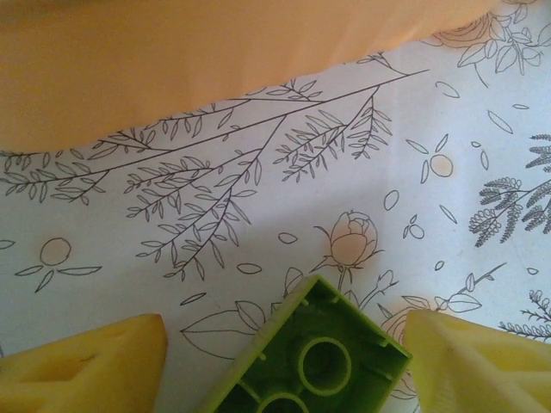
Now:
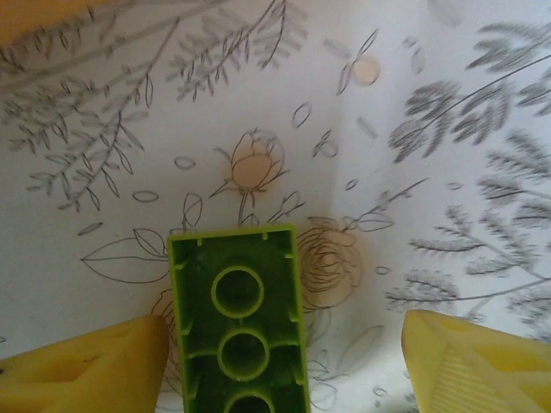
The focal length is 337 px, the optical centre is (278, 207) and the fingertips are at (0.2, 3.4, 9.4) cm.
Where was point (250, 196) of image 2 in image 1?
[347, 273]
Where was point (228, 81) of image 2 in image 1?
[327, 167]
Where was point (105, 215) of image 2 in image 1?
[209, 285]
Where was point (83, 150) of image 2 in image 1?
[194, 221]
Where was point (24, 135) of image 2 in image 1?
[141, 204]
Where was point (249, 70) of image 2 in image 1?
[345, 160]
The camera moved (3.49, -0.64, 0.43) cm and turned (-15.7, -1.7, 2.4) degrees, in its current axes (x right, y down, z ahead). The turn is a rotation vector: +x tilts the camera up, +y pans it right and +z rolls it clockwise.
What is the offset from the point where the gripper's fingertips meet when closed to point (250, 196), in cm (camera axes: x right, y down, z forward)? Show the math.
Match in image 1: (347, 273)
Lens distortion: small
Without the rotation = (347, 273) rotated by (15.7, 1.7, -2.4) degrees = (357, 177)
Parallax in x = 357 - 250 = 107 px
Pixels from centre = 357 - 278 = 79 px
Depth = (focal length × move right - pixels from centre × move ahead) / parallax = (337 × 3.49 - 79 × 0.43) / 107 = (1176.13 - 33.97) / 107 = 1142.16 / 107 = 10.7 cm
Right of the camera = (x - centre x) × depth / focal length = (250 - 278) × 10.7 / 337 = -0.9 cm
Down from the camera = (y - centre y) × depth / focal length = (196 - 207) × 10.7 / 337 = -0.3 cm
Offset = (right, down, depth) - fingertips = (-0.9, -0.3, 10.7) - (0.2, 3.4, 9.4) = (-1.1, -3.7, 1.3) cm
Between the fingers? no
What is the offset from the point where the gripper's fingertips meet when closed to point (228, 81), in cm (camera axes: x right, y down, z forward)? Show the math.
Match in image 1: (327, 167)
Lens distortion: small
Without the rotation = (327, 167) rotated by (15.7, 1.7, -2.4) degrees = (338, 65)
Parallax in x = 338 - 228 = 110 px
Pixels from centre = 338 - 278 = 60 px
Depth = (focal length × move right - pixels from centre × move ahead) / parallax = (337 × 3.49 - 60 × 0.43) / 110 = (1176.13 - 25.8) / 110 = 1150.33 / 110 = 10.5 cm
Right of the camera = (x - centre x) × depth / focal length = (228 - 278) × 10.5 / 337 = -1.6 cm
Down from the camera = (y - centre y) × depth / focal length = (81 - 207) × 10.5 / 337 = -3.9 cm
Offset = (right, down, depth) - fingertips = (-1.6, -3.9, 10.5) - (0.2, 3.4, 9.4) = (-1.8, -7.3, 1.1) cm
Between the fingers? no
